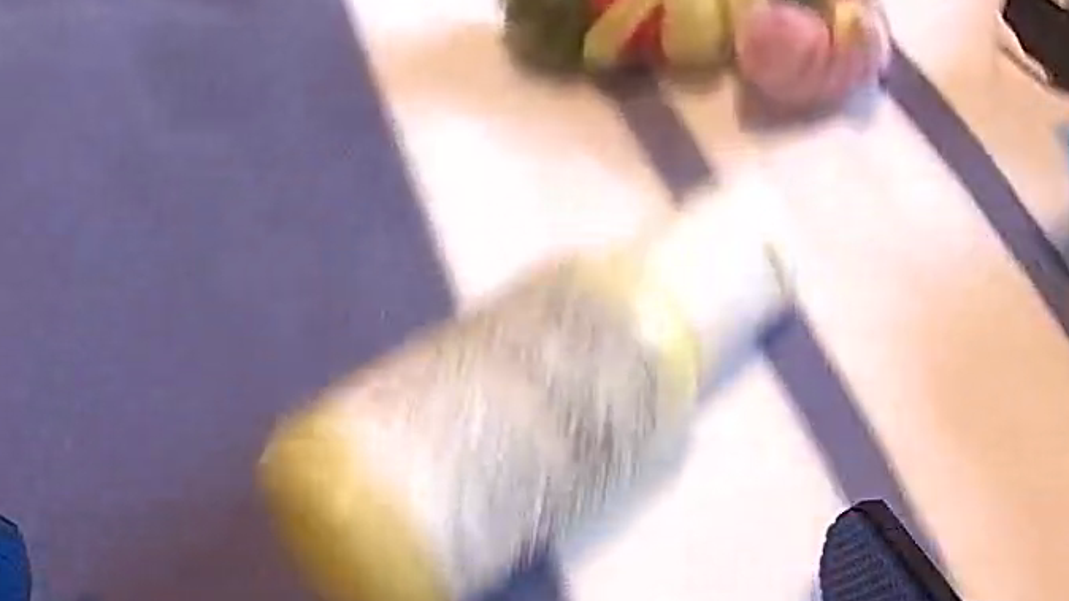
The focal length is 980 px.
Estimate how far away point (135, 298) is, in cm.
15.8
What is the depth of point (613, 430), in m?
0.114
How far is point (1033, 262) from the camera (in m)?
0.149
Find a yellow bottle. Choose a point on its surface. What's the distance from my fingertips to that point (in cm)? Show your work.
Where the fingertips would meet: pixel (435, 499), depth ≈ 13.1 cm
Yellow bottle: pixel (460, 454), depth ≈ 10.7 cm
Forward = object depth - fingertip depth = 10.7 - 13.1 = -2.4 cm
Right of the fingertips ≈ 0.3 cm
Down from the fingertips ≈ -1.2 cm
Total distance = sqrt(forward^2 + right^2 + down^2) = sqrt((-2.4)^2 + 0.3^2 + (-1.2)^2) = 2.7 cm
